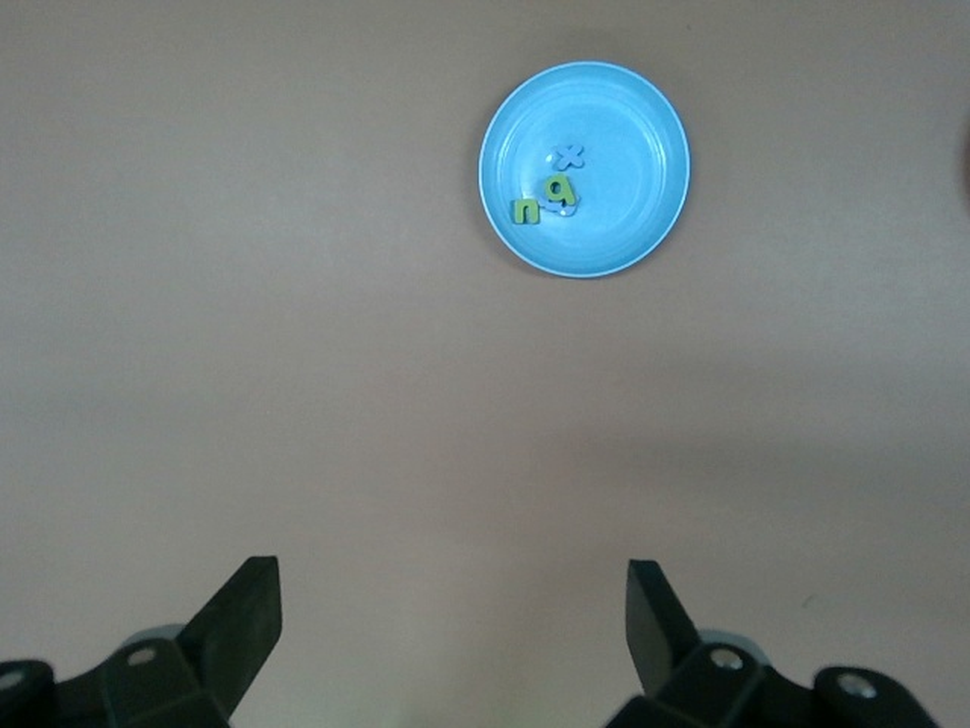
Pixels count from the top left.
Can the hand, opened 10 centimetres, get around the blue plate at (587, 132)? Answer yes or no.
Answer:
no
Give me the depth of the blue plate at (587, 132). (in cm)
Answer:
57.1 centimetres or so.
